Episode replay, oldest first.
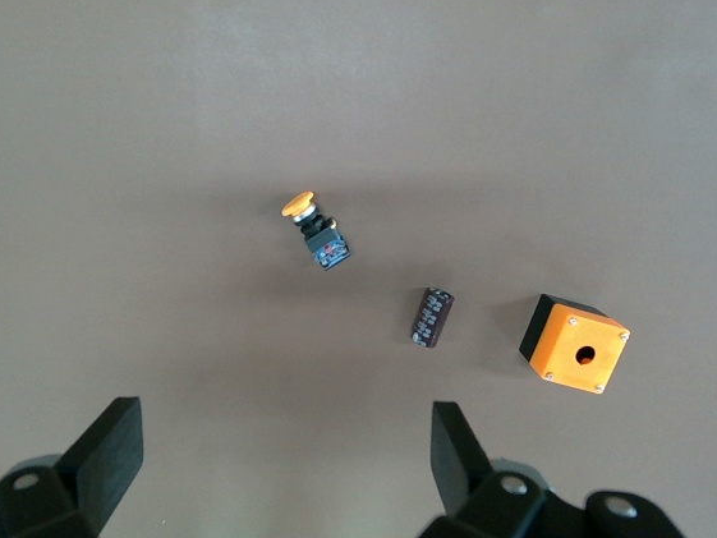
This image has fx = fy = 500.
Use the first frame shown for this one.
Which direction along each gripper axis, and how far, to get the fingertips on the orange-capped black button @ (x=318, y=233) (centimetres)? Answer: 0.9 right, 1.8 up and 36.1 forward
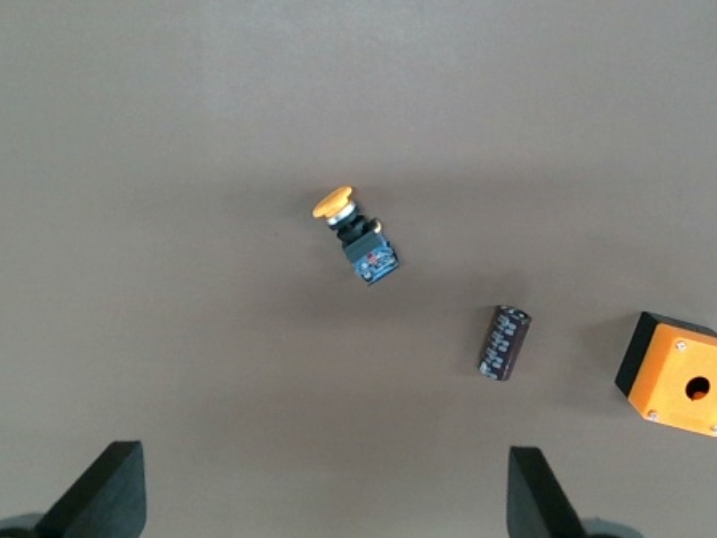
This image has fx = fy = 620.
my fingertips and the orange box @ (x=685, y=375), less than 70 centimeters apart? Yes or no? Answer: Yes
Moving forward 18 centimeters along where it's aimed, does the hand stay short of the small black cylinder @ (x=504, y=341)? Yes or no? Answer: Yes
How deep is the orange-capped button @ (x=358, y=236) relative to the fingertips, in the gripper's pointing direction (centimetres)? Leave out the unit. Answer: 36.2
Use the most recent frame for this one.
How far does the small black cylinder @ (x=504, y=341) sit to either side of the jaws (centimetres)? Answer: 12.9 right
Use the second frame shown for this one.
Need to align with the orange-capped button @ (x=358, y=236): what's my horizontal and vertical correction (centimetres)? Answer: 0.2 right and 1.7 up
